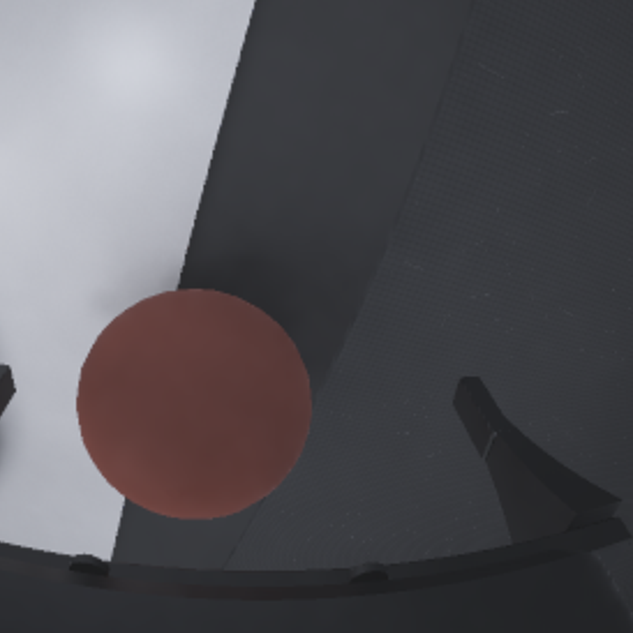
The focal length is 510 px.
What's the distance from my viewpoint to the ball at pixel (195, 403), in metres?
0.093 metres
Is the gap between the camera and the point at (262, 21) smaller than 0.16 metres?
yes
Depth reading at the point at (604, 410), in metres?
1.160 metres
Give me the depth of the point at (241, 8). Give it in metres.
0.099 metres
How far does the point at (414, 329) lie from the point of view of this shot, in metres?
0.978 metres
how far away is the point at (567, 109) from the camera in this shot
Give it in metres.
0.774 metres
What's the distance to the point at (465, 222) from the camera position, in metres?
0.871 metres
